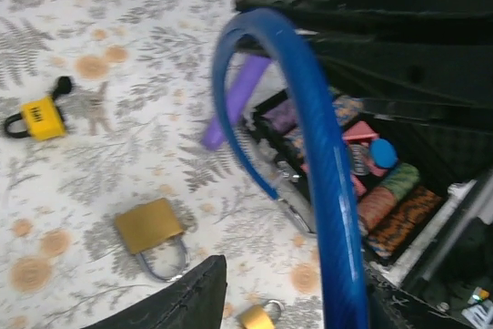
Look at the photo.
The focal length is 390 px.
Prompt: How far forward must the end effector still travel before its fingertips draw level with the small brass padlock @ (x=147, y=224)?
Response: 0.213 m.

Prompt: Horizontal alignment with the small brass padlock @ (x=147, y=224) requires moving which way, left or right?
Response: Left.

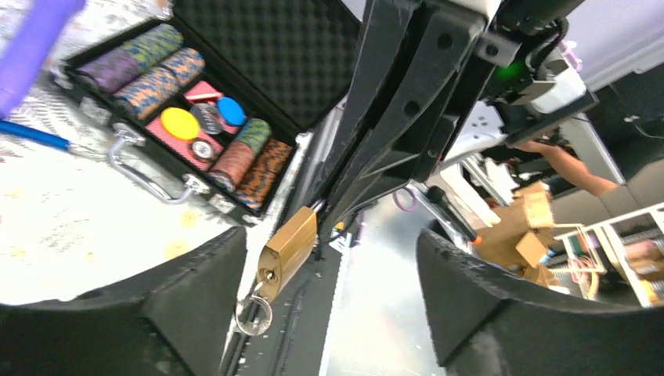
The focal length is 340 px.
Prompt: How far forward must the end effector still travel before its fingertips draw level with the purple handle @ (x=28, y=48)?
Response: 0.271 m.

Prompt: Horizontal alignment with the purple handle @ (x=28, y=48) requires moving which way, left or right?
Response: Left.

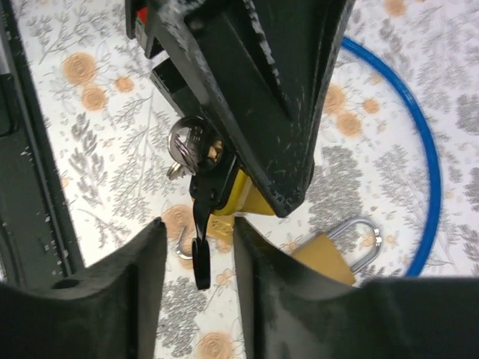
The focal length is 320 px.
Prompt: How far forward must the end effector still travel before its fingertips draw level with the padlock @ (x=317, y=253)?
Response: 0.088 m.

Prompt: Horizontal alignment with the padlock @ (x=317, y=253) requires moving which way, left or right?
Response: Right.

